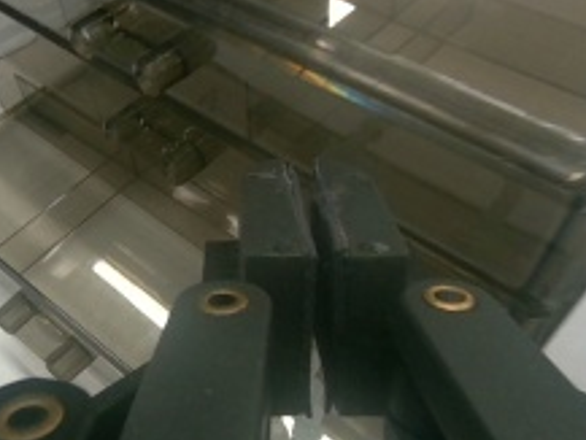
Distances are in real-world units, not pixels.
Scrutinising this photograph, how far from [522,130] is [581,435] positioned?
2.35 inches

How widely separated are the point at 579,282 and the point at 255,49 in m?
0.08

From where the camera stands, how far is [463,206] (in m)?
0.11

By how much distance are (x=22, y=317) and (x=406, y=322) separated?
0.14 m

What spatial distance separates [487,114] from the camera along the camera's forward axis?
0.340 feet

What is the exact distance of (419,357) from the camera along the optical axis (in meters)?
0.07

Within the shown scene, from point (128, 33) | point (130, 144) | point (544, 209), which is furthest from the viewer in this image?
point (130, 144)

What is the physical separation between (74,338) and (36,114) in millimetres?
129

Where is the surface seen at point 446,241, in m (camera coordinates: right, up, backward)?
(0.031, -0.004, -0.122)

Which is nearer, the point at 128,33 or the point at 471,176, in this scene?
the point at 471,176

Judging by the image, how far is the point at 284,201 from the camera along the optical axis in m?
0.09

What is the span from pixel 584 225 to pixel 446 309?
0.04 meters

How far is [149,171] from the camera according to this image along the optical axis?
0.733ft

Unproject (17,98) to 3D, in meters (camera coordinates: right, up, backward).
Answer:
(-0.120, 0.053, -0.248)

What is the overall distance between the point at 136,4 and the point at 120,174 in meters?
0.10

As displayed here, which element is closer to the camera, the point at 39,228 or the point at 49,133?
the point at 39,228

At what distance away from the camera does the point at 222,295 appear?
0.246ft

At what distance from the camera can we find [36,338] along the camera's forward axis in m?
0.17

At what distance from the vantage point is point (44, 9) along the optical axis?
0.575 feet

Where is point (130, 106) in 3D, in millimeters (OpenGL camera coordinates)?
(-50, 35, -177)

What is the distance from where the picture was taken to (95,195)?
0.23 meters

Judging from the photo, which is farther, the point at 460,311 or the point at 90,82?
the point at 90,82

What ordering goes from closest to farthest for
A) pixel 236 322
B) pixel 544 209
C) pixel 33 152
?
pixel 236 322 → pixel 544 209 → pixel 33 152
